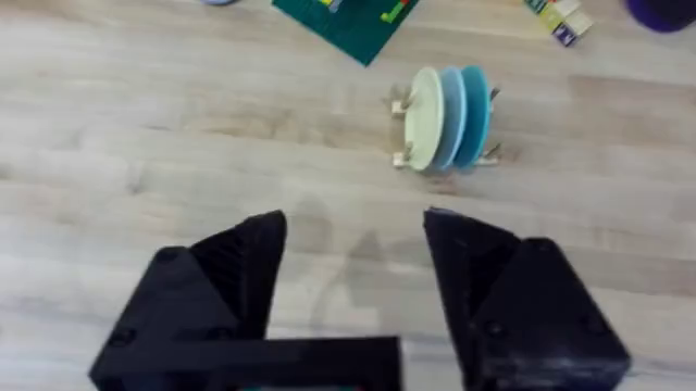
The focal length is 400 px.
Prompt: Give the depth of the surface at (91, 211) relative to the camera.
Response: 494 mm

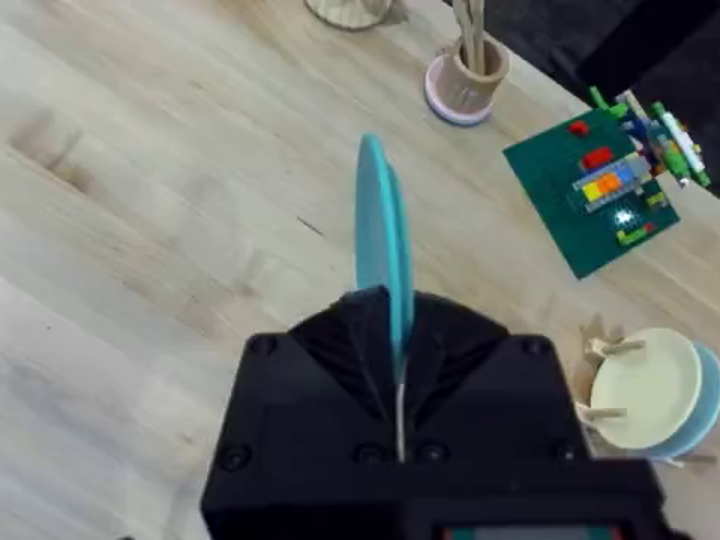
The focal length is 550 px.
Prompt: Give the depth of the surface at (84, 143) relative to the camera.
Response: 500 mm

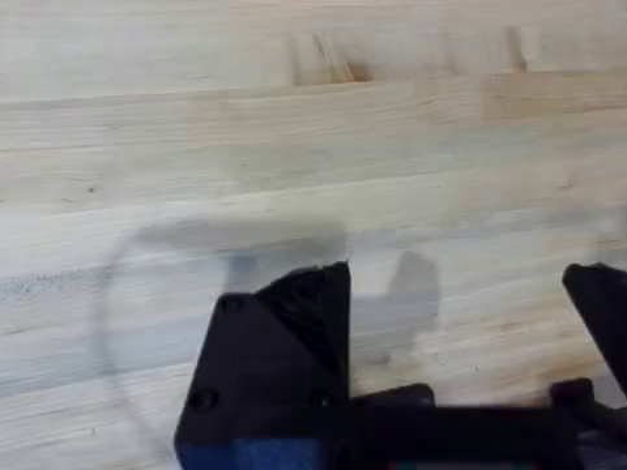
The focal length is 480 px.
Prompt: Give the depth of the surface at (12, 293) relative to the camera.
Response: 397 mm

